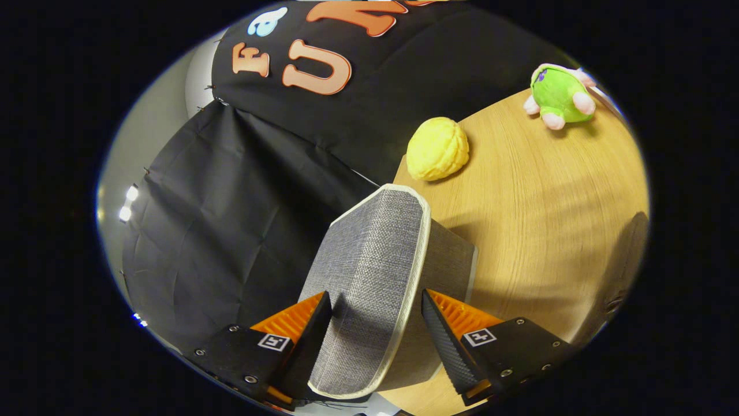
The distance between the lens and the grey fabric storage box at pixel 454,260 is 20.8 centimetres.
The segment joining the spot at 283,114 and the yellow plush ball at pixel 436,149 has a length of 86.2 centimetres.
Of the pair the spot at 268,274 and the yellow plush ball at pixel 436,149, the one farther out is the spot at 268,274.
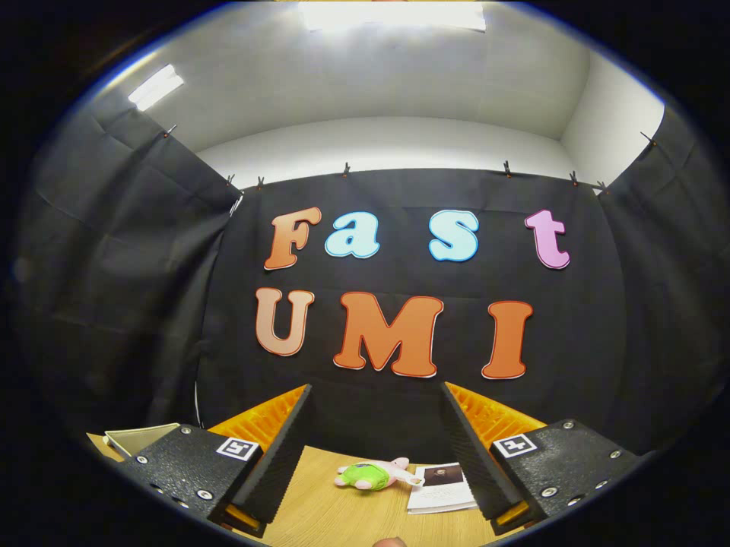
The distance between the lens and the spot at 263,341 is 94.8 centimetres.
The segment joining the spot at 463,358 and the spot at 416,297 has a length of 29.0 centimetres.
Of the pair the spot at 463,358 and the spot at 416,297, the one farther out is the spot at 416,297.
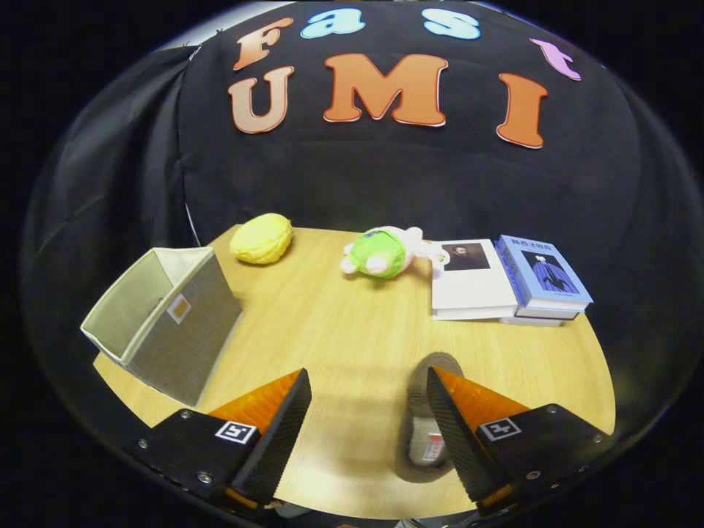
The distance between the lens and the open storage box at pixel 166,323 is 23.5 centimetres.
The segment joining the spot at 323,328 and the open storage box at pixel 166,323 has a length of 27.2 centimetres.
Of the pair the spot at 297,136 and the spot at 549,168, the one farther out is the spot at 297,136.
